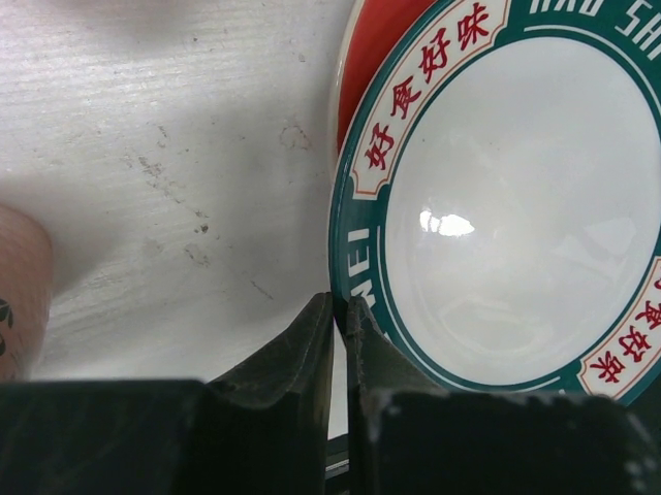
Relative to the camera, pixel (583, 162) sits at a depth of 192 mm.
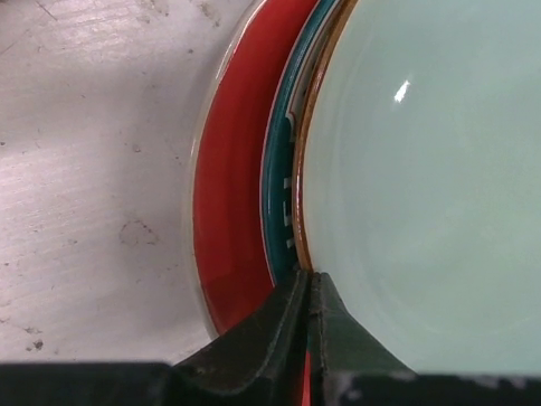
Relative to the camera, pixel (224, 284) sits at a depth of 146 mm.
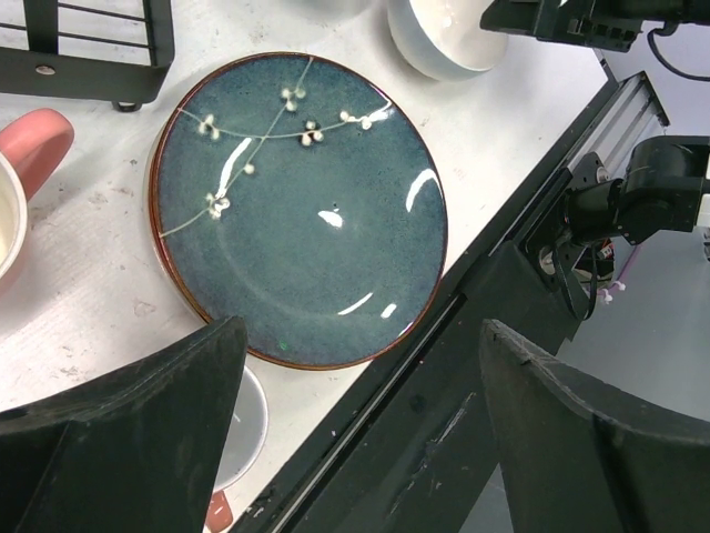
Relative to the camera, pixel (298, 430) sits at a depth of 352 mm.
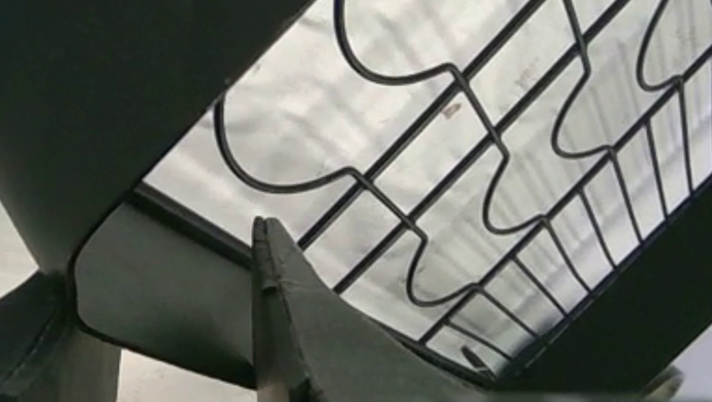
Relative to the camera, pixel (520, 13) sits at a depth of 267 mm.
